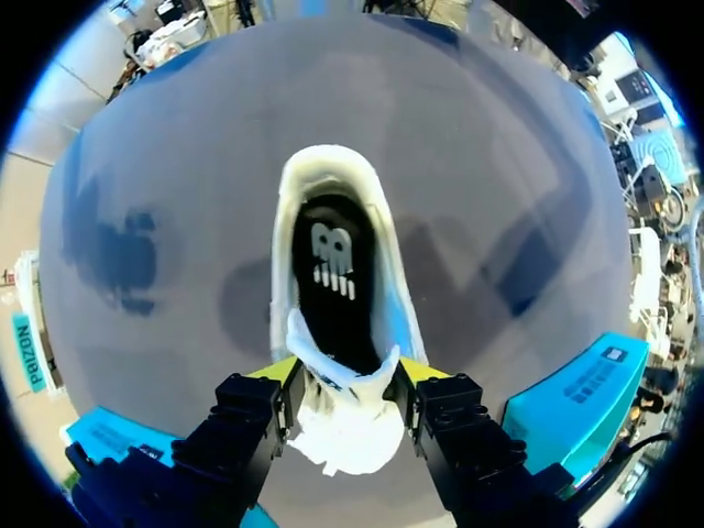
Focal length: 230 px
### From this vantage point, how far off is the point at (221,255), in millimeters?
Its depth is about 208 mm.

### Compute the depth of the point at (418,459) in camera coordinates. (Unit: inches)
Estimated at 9.0 in.

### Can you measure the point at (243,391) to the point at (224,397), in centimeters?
Straight line: 0.8 cm.

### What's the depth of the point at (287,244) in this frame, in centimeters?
Roughly 13.5 cm.

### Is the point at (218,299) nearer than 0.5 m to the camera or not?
yep

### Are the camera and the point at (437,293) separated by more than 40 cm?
nope

